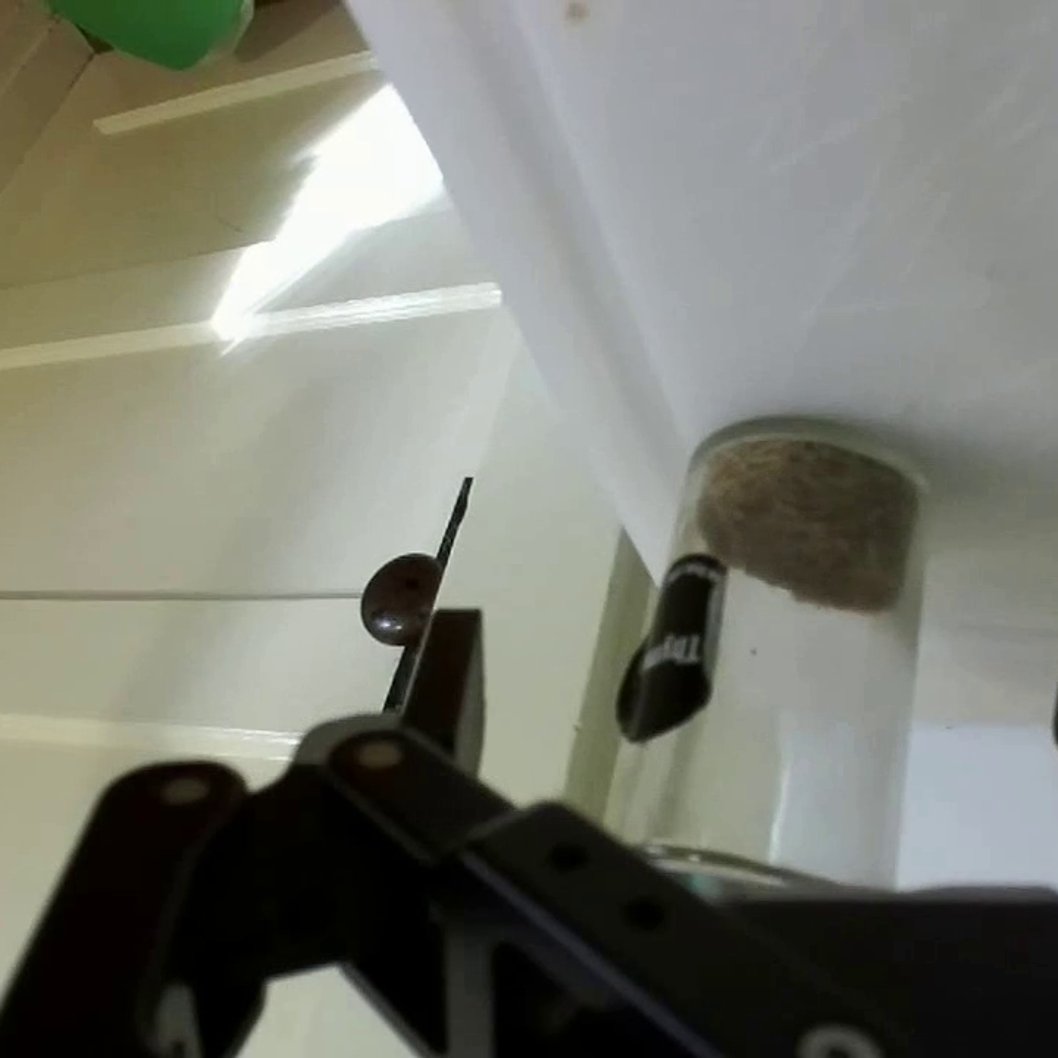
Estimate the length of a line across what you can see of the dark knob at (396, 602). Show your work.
Physical size ≈ 5.4 cm
Edge pixels: (383, 643), (412, 555)
Size in the image = sqrt((412 - 383)^2 + (643 - 555)^2) = 93 px
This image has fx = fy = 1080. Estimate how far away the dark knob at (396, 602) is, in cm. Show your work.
Depth = focal length * physical size / size in the image = 1080 * 5.4 / 93 = 62.7 cm
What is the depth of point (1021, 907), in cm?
9.5
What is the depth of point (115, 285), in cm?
111.8
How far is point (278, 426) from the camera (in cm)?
87.3
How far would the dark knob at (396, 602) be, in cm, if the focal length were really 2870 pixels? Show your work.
Depth = focal length * physical size / size in the image = 2870 * 5.4 / 93 = 166.6 cm
